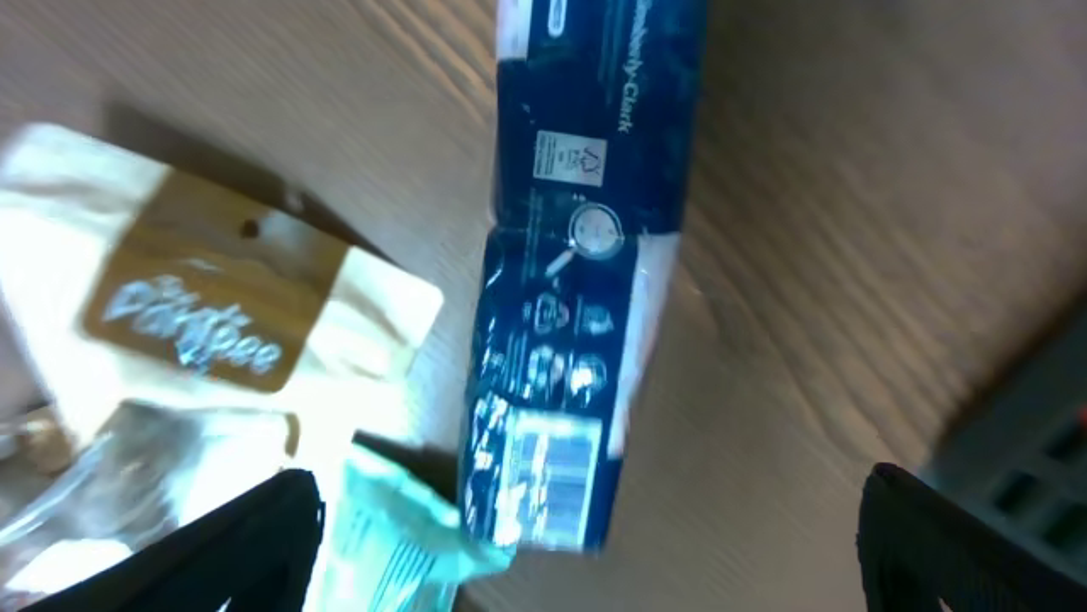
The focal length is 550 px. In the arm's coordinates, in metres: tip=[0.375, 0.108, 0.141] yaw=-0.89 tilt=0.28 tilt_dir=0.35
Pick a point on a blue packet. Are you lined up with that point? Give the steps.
Blue packet: at (578, 306)
Going straight down, the gripper lands at: (519, 363)
Error right in the picture ≈ 0.019 m
Error up in the picture ≈ 0.018 m
Picture right, in the arm's axes = (cos(yaw), sin(yaw)) = (cos(-0.89), sin(-0.89)) = (0.629, -0.777)
Picture up, in the arm's axes = (-sin(yaw), cos(yaw)) = (0.777, 0.629)
Move = error right × picture right + error up × picture up = 0.019 × (0.629, -0.777) + 0.018 × (0.777, 0.629) = (0.026, -0.003) m
Goal = tip + move = (0.375, 0.108) + (0.026, -0.003) = (0.401, 0.105) m
Length of the move = √(0.026² + (-0.003)²) = 0.026 m
Lined up (within 0.02 m)? 0.026 ≥ 0.02, so no
